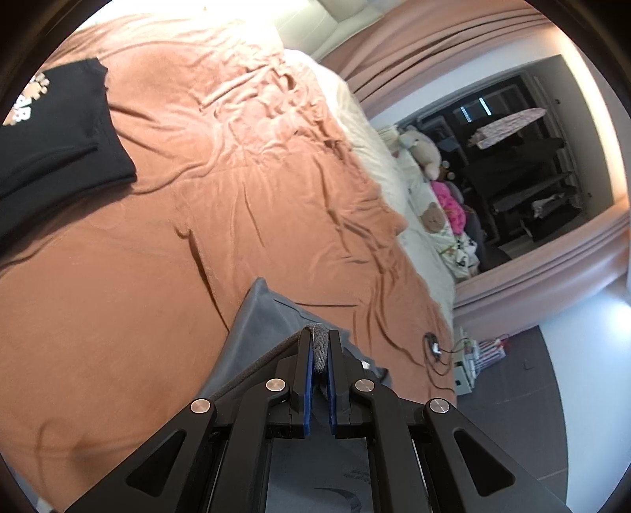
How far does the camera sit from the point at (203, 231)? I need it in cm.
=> Roughly 30.2cm from the viewpoint.
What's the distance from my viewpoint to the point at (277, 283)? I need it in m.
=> 0.377m from the camera.
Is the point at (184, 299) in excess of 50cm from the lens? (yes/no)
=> No.
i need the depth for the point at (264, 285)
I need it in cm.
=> 32.3cm.
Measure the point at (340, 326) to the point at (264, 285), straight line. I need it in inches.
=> Close to 8.0in.
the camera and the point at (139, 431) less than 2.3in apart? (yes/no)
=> No.
